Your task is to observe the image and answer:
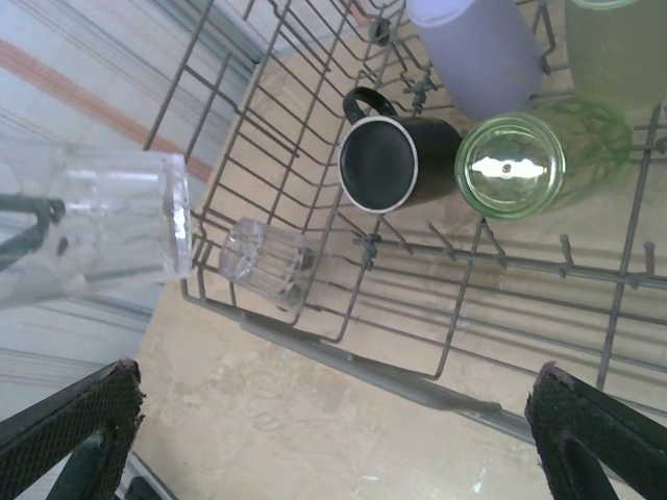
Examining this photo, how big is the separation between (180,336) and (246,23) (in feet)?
1.905

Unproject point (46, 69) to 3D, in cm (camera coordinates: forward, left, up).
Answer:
(61.7, 43.2, 27.0)

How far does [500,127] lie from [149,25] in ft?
2.336

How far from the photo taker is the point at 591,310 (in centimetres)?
30.8

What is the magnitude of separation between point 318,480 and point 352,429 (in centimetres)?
6.2

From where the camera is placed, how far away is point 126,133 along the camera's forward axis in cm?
71.2

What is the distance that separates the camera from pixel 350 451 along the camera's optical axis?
0.394m

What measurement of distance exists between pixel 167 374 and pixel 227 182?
327 millimetres

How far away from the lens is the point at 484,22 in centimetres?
29.1

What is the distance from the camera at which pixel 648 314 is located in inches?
11.45

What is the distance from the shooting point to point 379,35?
550 mm

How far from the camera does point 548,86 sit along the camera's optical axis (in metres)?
0.380

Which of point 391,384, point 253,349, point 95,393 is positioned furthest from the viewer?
point 253,349

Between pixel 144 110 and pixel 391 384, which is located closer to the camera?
pixel 391 384

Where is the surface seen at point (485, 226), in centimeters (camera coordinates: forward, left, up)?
(38.2, -14.4, 1.9)

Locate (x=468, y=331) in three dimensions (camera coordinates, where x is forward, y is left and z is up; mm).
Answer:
(367, -123, -75)

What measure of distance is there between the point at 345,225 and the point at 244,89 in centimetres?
50.7

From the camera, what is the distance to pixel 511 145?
22.7 centimetres

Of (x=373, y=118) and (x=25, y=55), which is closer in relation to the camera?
(x=373, y=118)

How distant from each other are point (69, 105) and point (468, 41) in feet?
2.049

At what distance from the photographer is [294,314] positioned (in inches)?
19.80

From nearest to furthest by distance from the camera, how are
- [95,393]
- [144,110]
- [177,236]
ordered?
1. [95,393]
2. [177,236]
3. [144,110]

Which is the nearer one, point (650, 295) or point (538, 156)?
point (538, 156)
